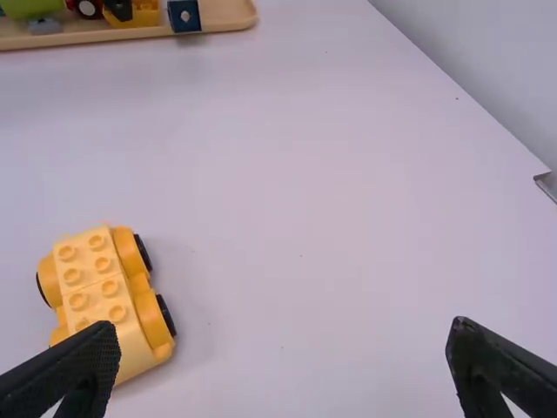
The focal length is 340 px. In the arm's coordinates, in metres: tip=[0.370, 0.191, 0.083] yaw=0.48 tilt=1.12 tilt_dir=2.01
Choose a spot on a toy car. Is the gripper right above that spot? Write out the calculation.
Toy car: pixel (93, 278)
Going straight down, the gripper lands at: (262, 409)
Error right in the picture ~ -0.096 m
Error up in the picture ~ 0.056 m
Picture right, in the arm's axes = (cos(yaw), sin(yaw)) = (cos(0.48), sin(0.48)) = (0.887, 0.462)
Picture up, in the arm's axes = (-sin(yaw), cos(yaw)) = (-0.462, 0.887)
Move = error right * picture right + error up * picture up = -0.096 * (0.887, 0.462) + 0.056 * (-0.462, 0.887) = (-0.111, 0.005) m
Target = tip + move = (0.370, 0.191) + (-0.111, 0.005) = (0.259, 0.196) m
Length of the move = sqrt((-0.111)**2 + 0.005**2) = 0.111 m
Lined up (within 0.02 m)? 0.111 >= 0.02, so no
